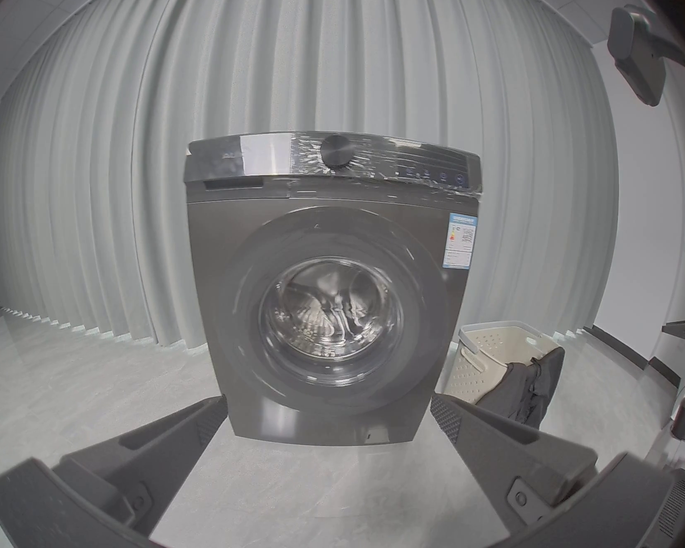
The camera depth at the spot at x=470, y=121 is 836 millimetres.
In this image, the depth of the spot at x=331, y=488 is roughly 433 millimetres.
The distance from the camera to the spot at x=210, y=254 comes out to 385 millimetres.
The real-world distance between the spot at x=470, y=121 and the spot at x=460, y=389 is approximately 1163 millimetres.
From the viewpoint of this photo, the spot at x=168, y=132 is 690 millimetres away.
